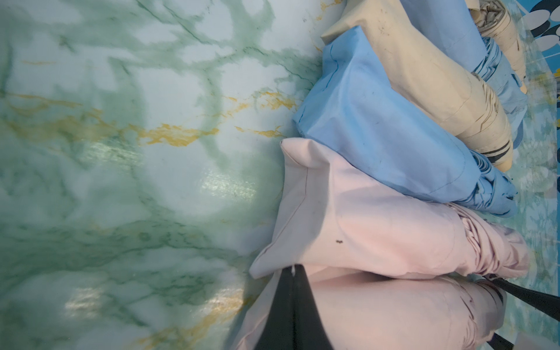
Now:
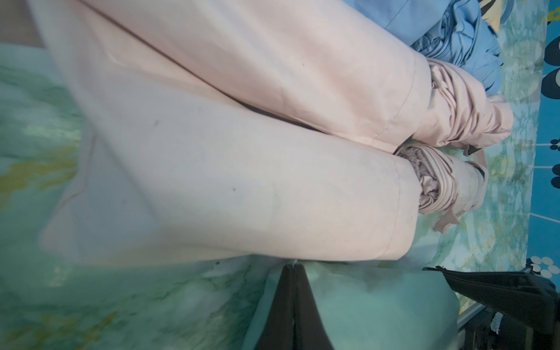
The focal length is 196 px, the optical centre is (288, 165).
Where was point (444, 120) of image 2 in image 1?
[471, 261]
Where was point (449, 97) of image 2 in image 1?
[475, 244]
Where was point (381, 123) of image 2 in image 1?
[428, 270]
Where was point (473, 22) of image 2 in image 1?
[492, 181]
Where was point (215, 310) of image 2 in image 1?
out of view
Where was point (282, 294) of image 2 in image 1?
on the gripper
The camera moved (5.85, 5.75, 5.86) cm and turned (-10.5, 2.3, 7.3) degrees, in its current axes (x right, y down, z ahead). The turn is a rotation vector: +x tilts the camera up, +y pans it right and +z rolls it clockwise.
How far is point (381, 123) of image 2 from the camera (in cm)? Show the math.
In image 1: (428, 270)
Lens distortion: small, but non-square pixels can throw off triangulation
Depth by eye ≈ 11.4 cm
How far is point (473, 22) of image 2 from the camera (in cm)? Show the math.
In image 1: (492, 181)
Lens distortion: small, but non-square pixels can throw off triangulation
Depth by eye ≈ 15.5 cm
